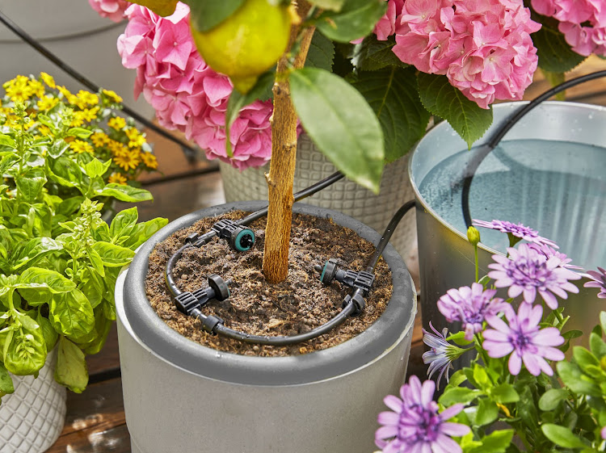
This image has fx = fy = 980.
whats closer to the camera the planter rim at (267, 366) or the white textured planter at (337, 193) the planter rim
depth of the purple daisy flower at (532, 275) around 0.754 meters
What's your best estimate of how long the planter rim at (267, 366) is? around 0.240 meters
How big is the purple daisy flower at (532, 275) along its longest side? around 0.071 meters
